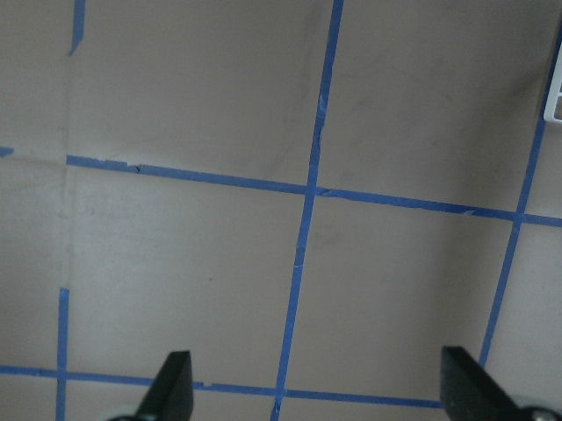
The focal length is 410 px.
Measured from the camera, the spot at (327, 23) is 0.402 meters away.
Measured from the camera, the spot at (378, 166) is 0.435 meters away.
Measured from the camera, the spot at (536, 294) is 0.478 meters away.
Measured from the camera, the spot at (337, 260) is 0.453 meters away.
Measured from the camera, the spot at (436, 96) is 0.424 meters away.
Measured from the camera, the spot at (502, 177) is 0.447 meters away.
